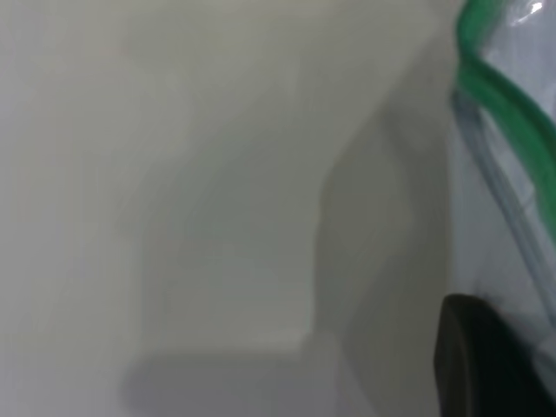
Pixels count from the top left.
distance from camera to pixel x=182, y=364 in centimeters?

~23.8 centimetres

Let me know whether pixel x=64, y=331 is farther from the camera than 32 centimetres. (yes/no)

no

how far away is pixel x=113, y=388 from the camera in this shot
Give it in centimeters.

~23.3 centimetres

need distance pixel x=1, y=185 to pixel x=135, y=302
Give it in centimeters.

~8.6 centimetres

